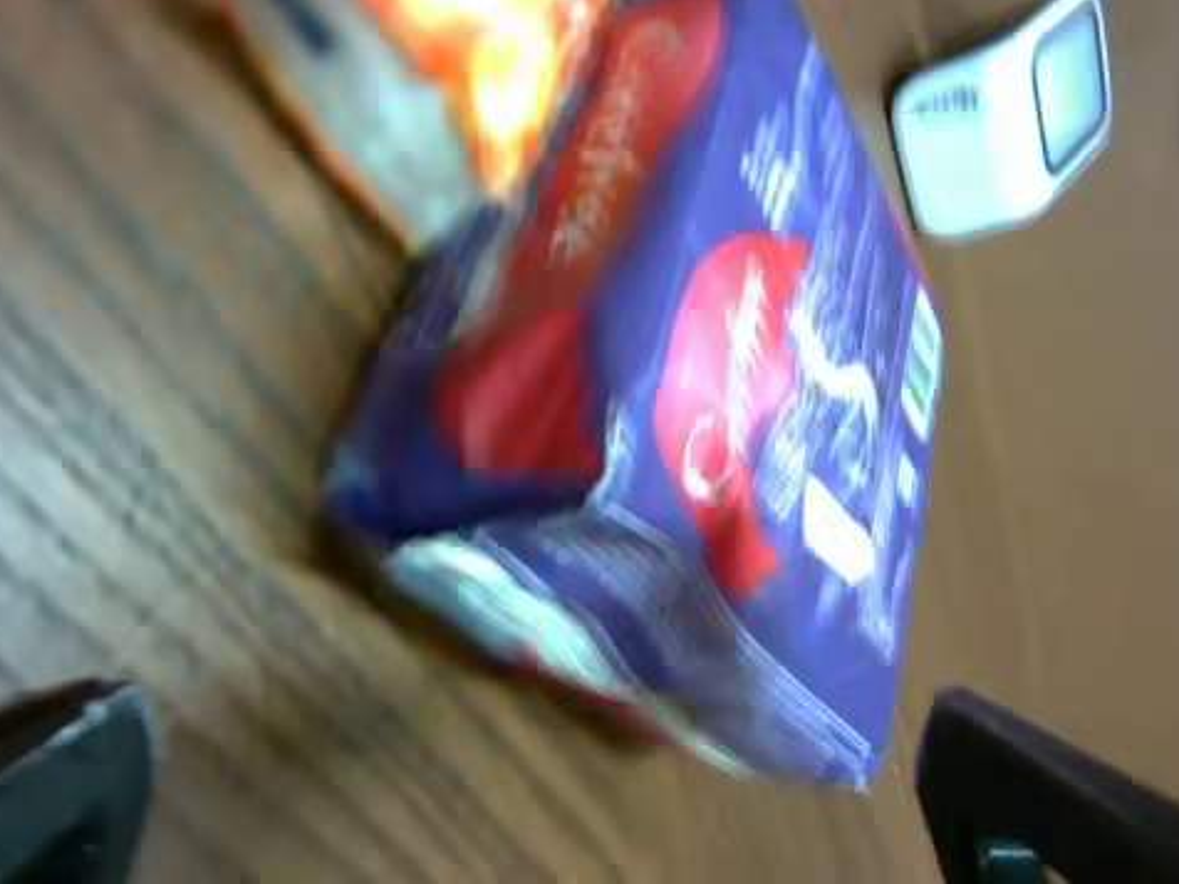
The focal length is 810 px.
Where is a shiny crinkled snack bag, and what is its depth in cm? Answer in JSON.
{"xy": [627, 479], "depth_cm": 10.0}
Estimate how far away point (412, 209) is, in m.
0.133
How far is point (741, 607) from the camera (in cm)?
12.0
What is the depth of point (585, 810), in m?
0.171
